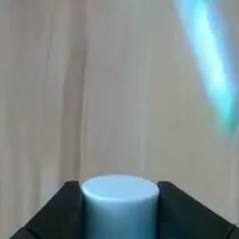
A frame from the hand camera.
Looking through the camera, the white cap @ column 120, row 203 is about 3.4in away.
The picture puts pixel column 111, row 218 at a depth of 3.4in.
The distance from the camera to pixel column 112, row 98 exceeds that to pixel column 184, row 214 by 3.9in.
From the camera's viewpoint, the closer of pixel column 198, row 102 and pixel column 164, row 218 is pixel column 164, row 218.
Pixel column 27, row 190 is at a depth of 6.7in.
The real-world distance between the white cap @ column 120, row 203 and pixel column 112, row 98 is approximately 3.9in.
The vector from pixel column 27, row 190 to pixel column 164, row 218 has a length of 3.9in.
